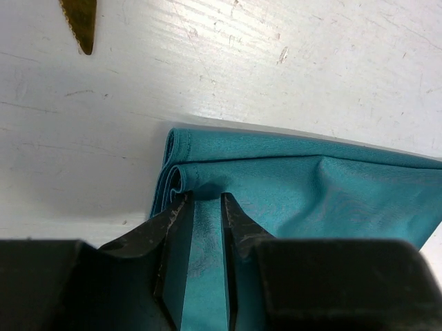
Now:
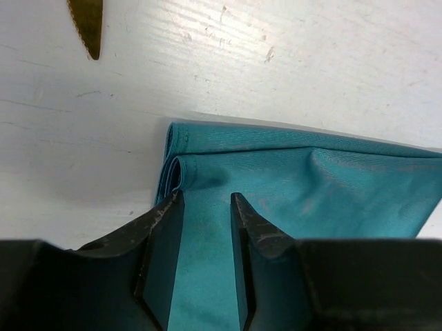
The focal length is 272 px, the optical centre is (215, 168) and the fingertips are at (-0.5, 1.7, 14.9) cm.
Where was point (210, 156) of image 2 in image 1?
[213, 164]
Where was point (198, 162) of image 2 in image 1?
[200, 171]
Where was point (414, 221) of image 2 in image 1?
[421, 234]
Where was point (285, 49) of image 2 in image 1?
[300, 49]
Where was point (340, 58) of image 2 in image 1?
[357, 61]
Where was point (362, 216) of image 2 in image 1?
[369, 228]
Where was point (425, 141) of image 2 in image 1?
[436, 150]
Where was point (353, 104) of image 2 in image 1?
[368, 111]
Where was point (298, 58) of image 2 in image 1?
[312, 60]
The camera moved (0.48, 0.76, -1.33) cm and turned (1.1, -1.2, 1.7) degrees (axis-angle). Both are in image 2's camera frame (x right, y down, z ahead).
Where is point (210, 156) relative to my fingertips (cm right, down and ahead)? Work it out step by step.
Match in image 1: (213, 164)
Lens distortion: small
With the camera's turn undone = (213, 164) rotated by (-1.1, 1.2, -1.7) degrees = (219, 169)
Disparity in y = 169 − 156 = 13 px
Pixels from centre = 169 − 168 = 1 px
Depth = (focal length × move down − pixels from centre × move ahead) ÷ disparity = (272 × 0.76 − 1 × (-1.33)) ÷ 13 = (206.72 − (-1.33)) ÷ 13 = 208.05 ÷ 13 = 16.0 cm
Right of the camera = (x − centre x) × depth ÷ focal length = (210 − 215) × 16.0 ÷ 272 = -0.3 cm
Down from the camera = (y − centre y) × depth ÷ focal length = (156 − 168) × 16.0 ÷ 272 = -0.7 cm
From the fingertips = (right, down, depth) − fingertips = (-0.3, -0.7, 16.0) − (-0.5, 1.7, 14.9) = (0.2, -2.4, 1.1) cm
Between the fingers? no
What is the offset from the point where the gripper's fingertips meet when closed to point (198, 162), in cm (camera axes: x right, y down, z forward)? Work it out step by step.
Match in image 1: (200, 171)
Lens distortion: small
With the camera's turn undone = (200, 171) rotated by (-1.1, 1.2, -1.7) degrees = (206, 177)
Disparity in y = 177 − 162 = 15 px
Pixels from centre = 177 − 168 = 9 px
Depth = (focal length × move down − pixels from centre × move ahead) ÷ disparity = (272 × 0.76 − 9 × (-1.33)) ÷ 15 = (206.72 − (-11.97)) ÷ 15 = 218.69 ÷ 15 = 14.6 cm
Right of the camera = (x − centre x) × depth ÷ focal length = (198 − 215) × 14.6 ÷ 272 = -0.9 cm
Down from the camera = (y − centre y) × depth ÷ focal length = (162 − 168) × 14.6 ÷ 272 = -0.3 cm
From the fingertips = (right, down, depth) − fingertips = (-0.9, -0.3, 14.6) − (-0.5, 1.7, 14.9) = (-0.4, -2.0, -0.3) cm
Between the fingers? maybe
